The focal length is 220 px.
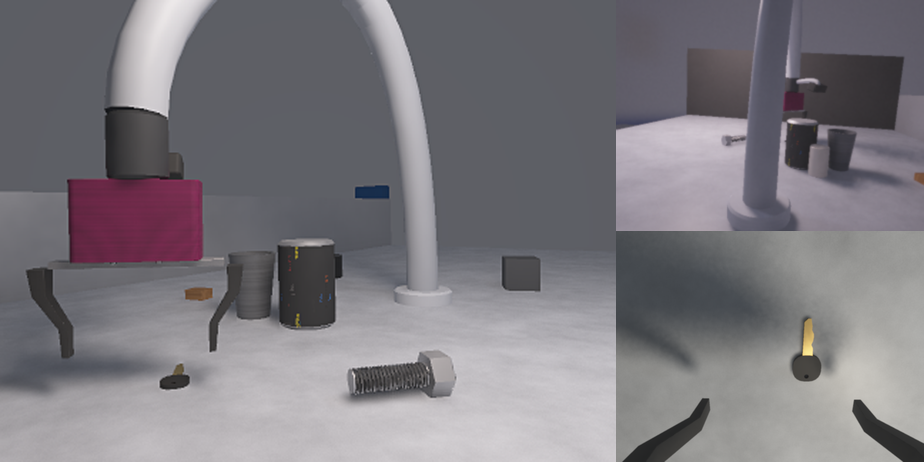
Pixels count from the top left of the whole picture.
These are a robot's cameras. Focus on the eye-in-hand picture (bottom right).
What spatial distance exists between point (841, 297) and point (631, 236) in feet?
0.542

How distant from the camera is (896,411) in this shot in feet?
0.688

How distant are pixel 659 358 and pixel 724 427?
0.294ft

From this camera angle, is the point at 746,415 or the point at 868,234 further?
the point at 746,415

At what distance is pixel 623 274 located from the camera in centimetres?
17.4

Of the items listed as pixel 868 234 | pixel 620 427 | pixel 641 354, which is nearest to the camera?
pixel 868 234

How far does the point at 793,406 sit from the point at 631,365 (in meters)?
0.152

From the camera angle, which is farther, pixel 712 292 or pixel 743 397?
pixel 743 397

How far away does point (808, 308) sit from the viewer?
180 mm

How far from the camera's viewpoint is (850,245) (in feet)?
0.540

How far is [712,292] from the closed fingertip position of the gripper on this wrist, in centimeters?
10.4

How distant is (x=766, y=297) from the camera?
0.178 m

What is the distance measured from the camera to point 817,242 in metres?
0.164

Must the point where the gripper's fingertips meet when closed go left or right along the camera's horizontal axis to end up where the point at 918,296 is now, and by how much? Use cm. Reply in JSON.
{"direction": "right", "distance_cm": 10.8}

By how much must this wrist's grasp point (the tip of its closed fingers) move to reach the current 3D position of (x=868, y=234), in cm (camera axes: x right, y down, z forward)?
(6.3, -12.6, -0.8)

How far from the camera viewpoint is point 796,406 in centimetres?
21.0

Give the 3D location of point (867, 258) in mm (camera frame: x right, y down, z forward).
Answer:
(73, -66, 167)

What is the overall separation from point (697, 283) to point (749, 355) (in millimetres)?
72

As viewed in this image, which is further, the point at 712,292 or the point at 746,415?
the point at 746,415

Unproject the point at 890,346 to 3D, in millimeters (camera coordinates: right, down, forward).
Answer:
(102, 0, 189)

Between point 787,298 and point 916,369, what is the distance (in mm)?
129

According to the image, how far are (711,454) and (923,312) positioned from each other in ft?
0.771

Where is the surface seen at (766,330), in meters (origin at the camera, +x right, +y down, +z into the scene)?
(-0.003, -0.014, 0.186)

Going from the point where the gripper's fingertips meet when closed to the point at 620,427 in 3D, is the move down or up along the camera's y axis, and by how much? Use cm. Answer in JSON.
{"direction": "down", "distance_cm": 3.6}

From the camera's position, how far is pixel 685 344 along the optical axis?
0.192 m

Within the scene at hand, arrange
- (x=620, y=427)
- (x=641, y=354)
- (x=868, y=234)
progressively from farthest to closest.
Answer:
(x=620, y=427), (x=641, y=354), (x=868, y=234)

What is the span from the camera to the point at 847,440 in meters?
0.221
